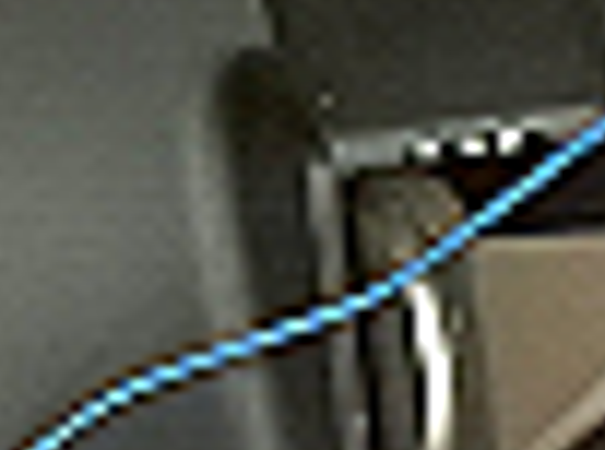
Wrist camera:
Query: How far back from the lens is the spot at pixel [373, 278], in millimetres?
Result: 376 millimetres.
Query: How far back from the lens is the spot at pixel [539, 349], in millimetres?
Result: 342 millimetres.
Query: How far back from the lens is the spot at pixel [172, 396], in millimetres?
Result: 399 millimetres.
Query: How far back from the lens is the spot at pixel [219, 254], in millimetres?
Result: 409 millimetres.
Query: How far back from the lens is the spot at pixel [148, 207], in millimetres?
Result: 409 millimetres.
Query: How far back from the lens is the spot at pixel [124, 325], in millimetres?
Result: 403 millimetres.
